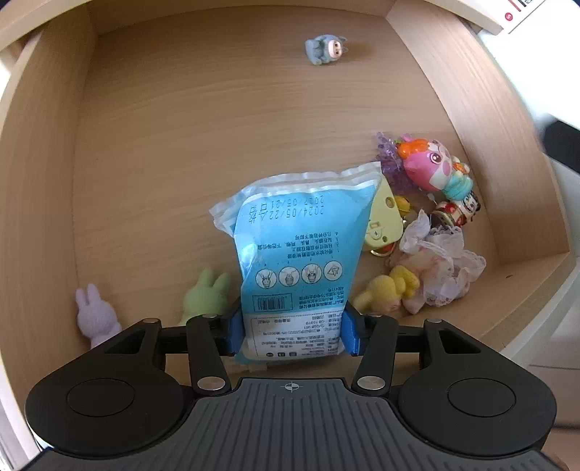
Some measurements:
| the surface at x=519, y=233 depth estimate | 17.9 centimetres |
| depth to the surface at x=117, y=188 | 15.3 centimetres |
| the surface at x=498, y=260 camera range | 20.8 centimetres |
